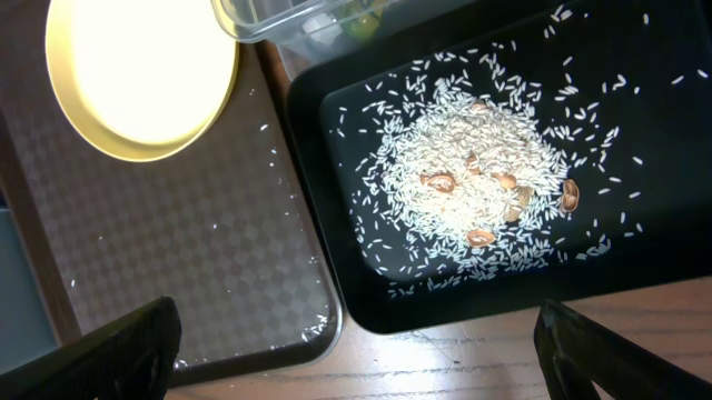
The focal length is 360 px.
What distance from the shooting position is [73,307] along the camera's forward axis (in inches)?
14.22

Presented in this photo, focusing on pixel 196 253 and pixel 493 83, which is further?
pixel 196 253

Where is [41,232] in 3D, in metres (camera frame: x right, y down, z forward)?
(-0.313, 0.034, 0.359)

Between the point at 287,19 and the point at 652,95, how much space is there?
224mm

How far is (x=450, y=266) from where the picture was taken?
0.266 meters

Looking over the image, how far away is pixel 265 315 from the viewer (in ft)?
1.018

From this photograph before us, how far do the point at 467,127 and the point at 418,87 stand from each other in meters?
0.045

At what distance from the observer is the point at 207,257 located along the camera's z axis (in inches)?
12.50

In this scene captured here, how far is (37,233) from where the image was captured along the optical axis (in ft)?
1.176

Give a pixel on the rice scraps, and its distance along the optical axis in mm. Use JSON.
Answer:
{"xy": [478, 190], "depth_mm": 253}

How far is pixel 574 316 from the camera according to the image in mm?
82

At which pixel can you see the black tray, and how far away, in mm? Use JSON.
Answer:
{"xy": [668, 232], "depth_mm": 229}

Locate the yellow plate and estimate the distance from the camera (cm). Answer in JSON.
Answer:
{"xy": [132, 67], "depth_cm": 31.1}

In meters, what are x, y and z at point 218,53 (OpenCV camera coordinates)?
(-0.108, -0.117, 0.290)

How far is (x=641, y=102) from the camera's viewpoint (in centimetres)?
22.4

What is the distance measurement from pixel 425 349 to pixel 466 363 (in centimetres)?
3.2

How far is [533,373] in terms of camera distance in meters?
0.263

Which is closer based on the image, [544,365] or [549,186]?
[544,365]

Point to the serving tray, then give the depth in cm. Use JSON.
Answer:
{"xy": [200, 256], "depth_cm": 31.9}

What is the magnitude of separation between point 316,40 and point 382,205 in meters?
0.123

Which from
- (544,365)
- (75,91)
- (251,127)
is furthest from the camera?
(75,91)
